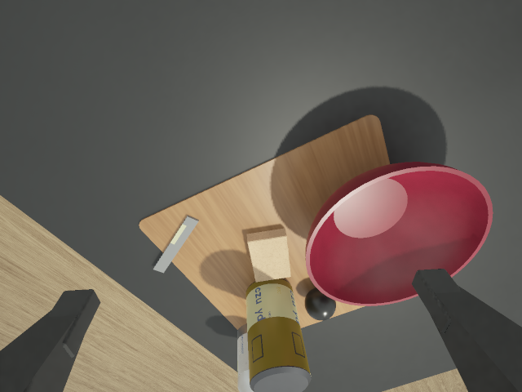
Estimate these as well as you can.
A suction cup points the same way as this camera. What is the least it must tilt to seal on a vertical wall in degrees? 56
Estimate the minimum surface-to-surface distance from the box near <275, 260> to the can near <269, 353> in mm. 6
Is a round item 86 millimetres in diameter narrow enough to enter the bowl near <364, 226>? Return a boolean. true
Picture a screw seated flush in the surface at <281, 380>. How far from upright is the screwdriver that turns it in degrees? 0
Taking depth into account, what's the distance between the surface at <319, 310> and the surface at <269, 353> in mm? 101
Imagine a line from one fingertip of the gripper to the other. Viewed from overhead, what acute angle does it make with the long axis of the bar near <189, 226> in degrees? 55
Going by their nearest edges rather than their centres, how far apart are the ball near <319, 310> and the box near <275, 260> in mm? 45
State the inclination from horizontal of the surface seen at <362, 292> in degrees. 70
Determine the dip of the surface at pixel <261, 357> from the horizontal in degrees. 90
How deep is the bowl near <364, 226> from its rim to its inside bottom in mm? 63
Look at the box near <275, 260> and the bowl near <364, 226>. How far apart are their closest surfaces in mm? 34
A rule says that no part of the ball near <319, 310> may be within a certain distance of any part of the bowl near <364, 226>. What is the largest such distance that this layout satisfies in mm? 54
